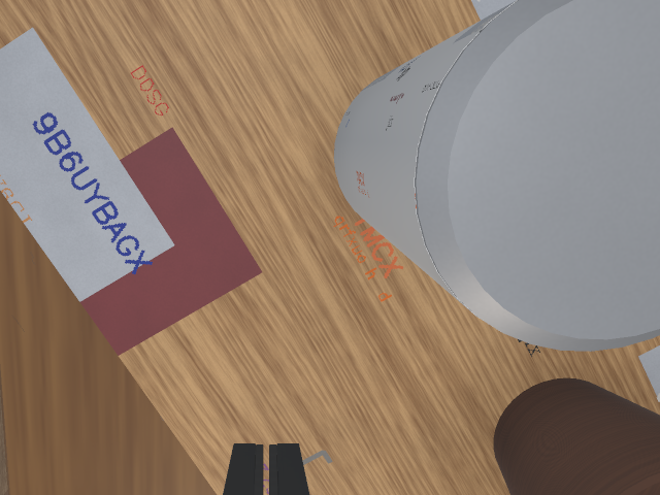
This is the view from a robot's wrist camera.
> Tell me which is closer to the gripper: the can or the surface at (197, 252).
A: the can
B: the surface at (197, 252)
A
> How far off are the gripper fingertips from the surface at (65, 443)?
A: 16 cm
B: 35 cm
A
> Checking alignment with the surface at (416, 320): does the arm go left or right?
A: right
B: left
A
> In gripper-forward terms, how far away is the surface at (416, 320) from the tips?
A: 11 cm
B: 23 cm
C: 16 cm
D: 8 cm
A
